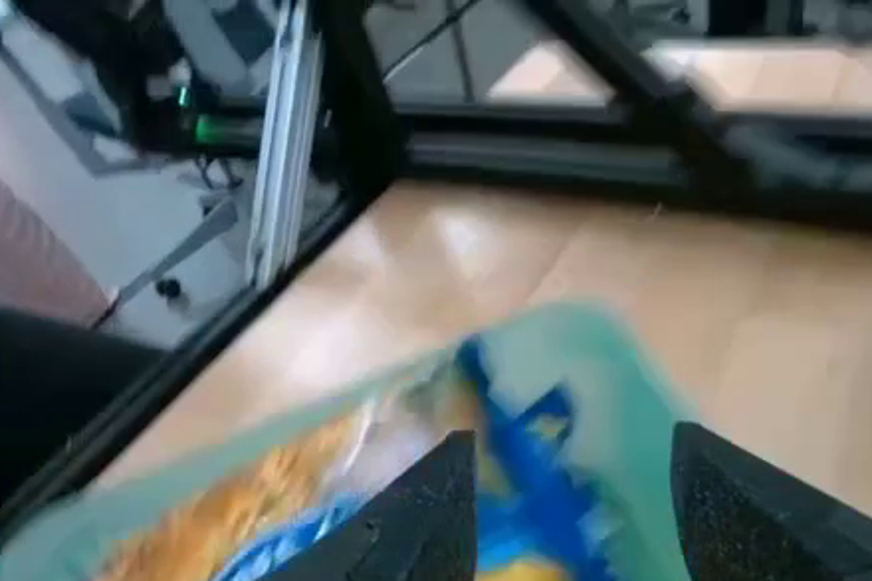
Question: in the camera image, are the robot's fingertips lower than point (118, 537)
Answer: No

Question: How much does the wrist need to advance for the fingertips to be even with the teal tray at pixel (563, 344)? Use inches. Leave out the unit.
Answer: 6.9

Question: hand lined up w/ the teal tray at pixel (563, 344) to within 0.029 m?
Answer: No

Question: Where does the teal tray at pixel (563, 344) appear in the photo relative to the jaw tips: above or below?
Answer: Above

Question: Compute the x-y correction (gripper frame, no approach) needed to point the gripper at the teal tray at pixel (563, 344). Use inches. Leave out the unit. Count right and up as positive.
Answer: 0.5, -1.5

